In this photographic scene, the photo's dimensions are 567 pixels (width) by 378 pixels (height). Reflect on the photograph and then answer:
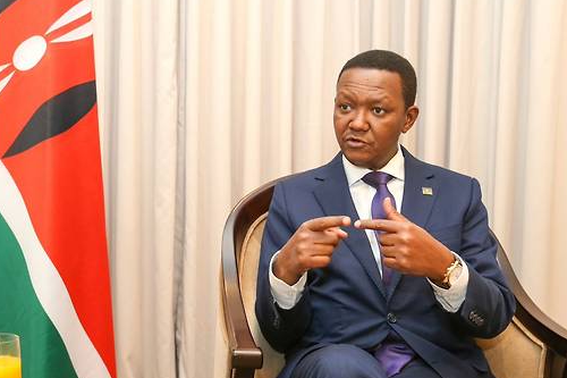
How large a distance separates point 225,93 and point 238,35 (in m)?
0.23

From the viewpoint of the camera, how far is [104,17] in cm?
261

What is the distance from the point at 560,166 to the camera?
2808mm

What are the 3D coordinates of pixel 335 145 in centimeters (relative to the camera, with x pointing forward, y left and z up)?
(282, -19, 16)

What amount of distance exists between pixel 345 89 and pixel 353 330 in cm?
62

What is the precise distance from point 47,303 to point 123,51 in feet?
3.12

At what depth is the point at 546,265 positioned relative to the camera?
2.77 meters

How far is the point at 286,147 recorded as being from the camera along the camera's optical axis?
2.75m

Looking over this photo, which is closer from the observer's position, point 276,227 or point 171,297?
point 276,227

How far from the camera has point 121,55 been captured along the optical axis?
2611mm

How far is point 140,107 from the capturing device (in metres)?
2.70

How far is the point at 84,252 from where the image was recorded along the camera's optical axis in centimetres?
217

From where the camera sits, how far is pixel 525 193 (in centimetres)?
279

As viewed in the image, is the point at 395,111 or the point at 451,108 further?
the point at 451,108

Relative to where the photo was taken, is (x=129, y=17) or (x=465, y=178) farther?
(x=129, y=17)

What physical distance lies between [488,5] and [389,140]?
105 cm

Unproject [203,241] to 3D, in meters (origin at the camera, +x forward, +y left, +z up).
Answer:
(2.76, 0.29, -0.19)

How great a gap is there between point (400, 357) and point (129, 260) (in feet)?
3.76

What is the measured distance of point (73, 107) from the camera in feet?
7.03

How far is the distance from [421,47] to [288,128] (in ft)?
1.96

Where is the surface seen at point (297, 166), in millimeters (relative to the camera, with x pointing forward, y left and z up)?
(2812, -51, 82)
